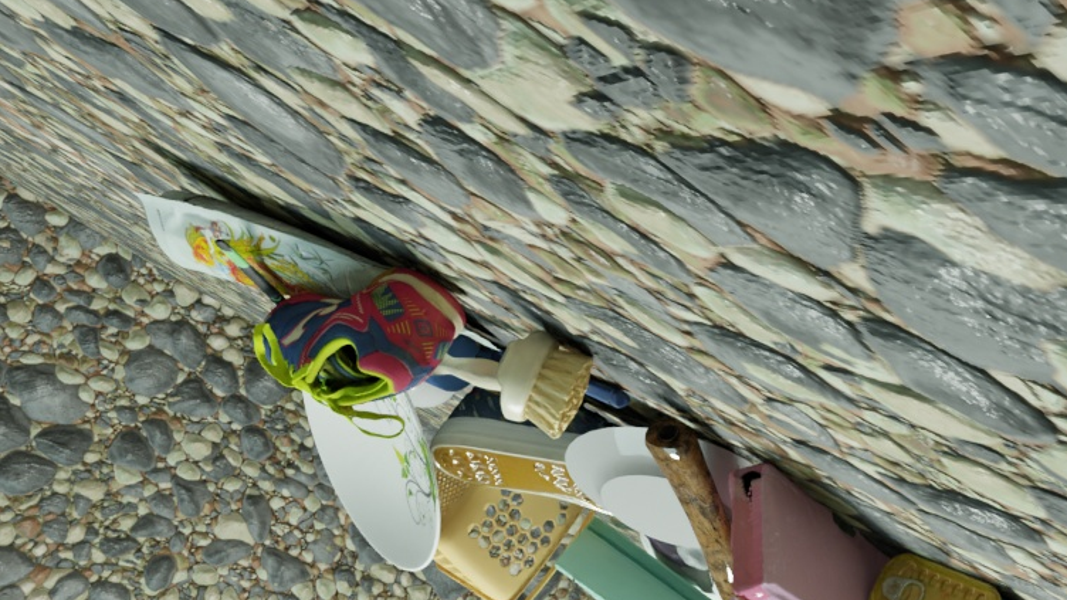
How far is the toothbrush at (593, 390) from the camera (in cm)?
94.2
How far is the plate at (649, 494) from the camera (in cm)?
94.4
